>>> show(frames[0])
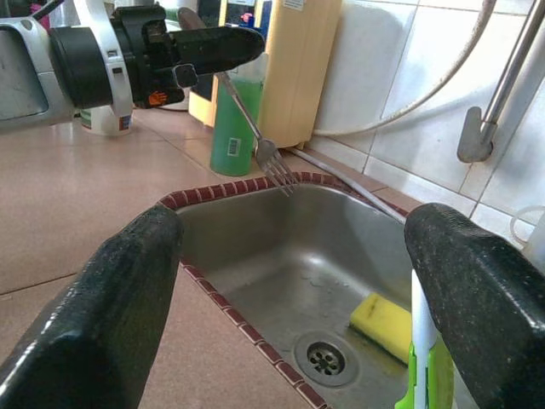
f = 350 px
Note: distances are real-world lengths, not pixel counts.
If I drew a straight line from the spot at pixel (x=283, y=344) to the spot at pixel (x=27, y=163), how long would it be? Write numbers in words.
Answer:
Three hundred ninety-four millimetres
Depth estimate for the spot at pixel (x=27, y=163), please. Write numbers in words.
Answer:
Four hundred nineteen millimetres
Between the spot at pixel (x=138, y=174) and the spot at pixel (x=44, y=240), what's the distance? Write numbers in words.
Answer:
One hundred sixty-eight millimetres
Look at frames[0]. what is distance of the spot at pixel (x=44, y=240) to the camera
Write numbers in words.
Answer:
Two hundred ninety-six millimetres
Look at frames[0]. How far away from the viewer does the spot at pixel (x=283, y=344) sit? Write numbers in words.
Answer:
Four hundred forty-nine millimetres
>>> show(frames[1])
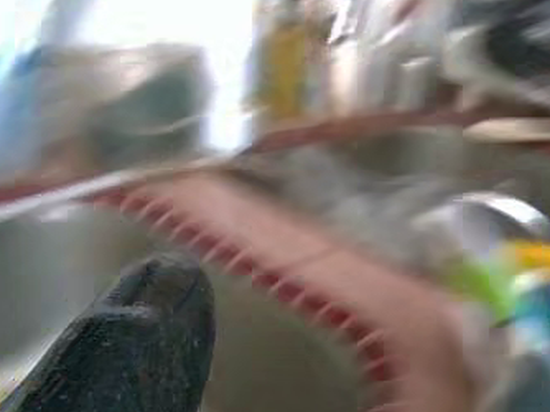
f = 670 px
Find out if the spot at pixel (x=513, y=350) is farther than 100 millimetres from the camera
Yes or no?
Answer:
Yes
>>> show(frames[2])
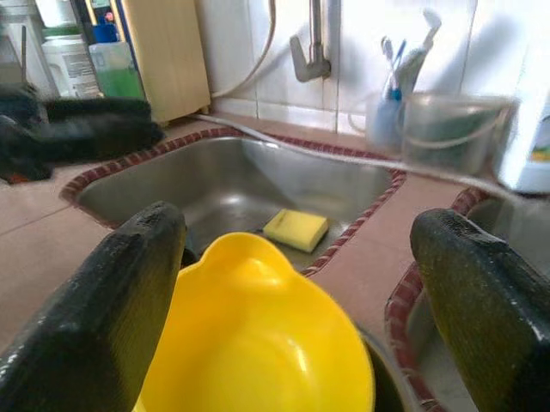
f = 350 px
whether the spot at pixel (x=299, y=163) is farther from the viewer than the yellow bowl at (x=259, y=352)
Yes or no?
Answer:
Yes
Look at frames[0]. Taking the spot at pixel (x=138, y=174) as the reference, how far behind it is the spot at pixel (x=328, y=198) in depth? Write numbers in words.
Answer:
One hundred ten millimetres
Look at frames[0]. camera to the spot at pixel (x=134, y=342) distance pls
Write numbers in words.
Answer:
Sixty-five millimetres
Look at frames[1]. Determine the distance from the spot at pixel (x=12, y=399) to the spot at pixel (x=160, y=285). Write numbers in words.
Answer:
Twenty-seven millimetres
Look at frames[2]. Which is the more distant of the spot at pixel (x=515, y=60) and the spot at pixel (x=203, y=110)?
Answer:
The spot at pixel (x=203, y=110)
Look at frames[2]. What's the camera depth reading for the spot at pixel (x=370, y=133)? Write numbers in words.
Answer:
Five hundred fourteen millimetres
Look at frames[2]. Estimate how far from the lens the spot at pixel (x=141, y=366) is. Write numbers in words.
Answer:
Seventy-one millimetres
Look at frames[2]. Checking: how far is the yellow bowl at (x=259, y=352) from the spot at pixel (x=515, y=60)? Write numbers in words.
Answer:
Four hundred fifty-nine millimetres
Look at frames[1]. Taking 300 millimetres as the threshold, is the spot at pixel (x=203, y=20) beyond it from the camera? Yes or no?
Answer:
Yes
